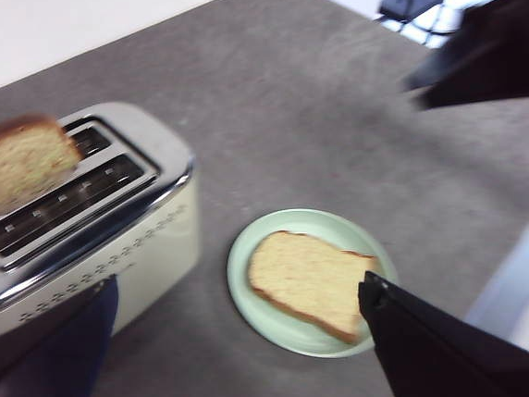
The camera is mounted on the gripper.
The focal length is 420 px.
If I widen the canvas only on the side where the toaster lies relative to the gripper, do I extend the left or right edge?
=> left
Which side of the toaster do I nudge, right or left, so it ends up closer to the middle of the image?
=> left
